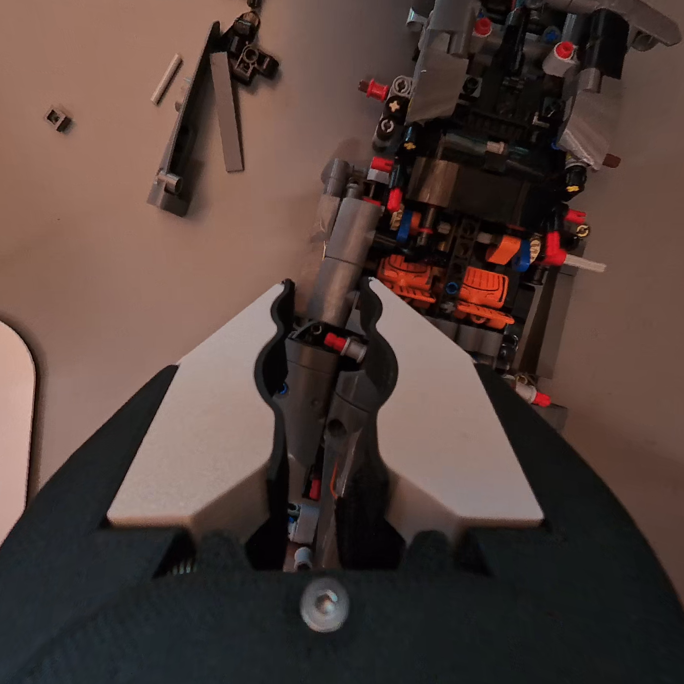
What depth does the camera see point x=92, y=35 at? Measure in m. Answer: About 0.173 m.
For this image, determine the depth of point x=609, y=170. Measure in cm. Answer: About 19.1 cm.
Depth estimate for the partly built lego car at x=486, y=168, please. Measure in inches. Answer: About 5.9 in.
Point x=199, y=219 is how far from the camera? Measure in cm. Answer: About 18.7 cm.
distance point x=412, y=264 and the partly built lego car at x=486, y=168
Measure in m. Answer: About 0.045 m.
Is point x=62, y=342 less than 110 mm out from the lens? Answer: No.
